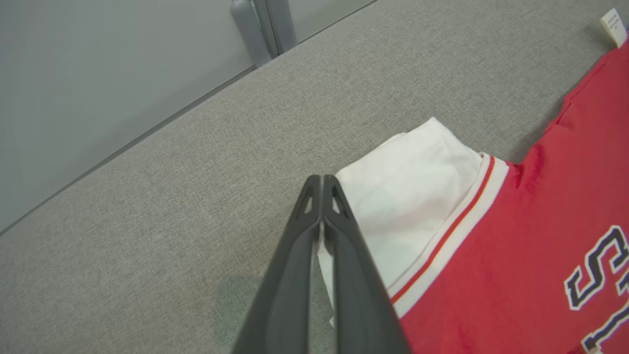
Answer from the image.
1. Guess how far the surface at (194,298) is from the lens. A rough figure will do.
Approx. 16 centimetres
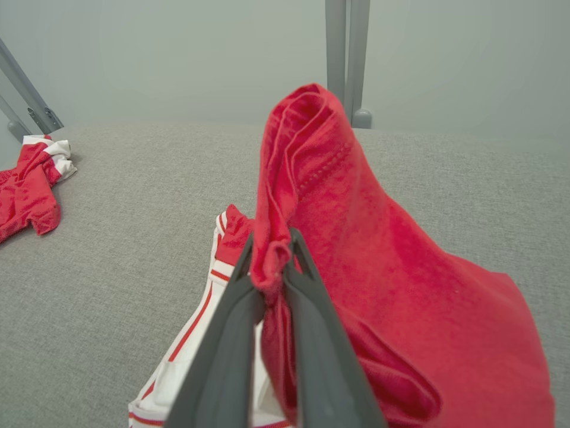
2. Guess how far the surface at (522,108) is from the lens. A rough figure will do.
Approx. 57 centimetres
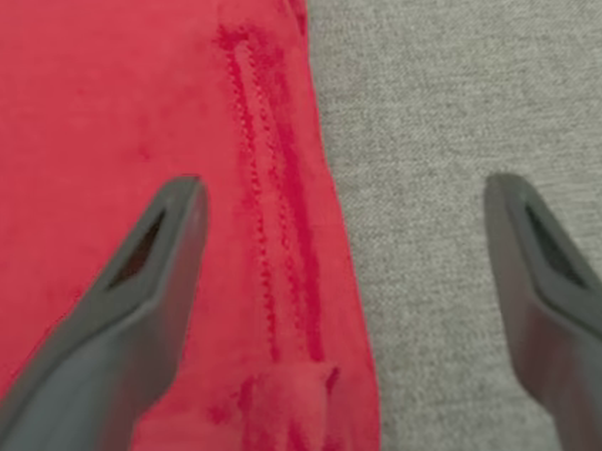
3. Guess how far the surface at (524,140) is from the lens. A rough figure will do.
Approx. 15 centimetres
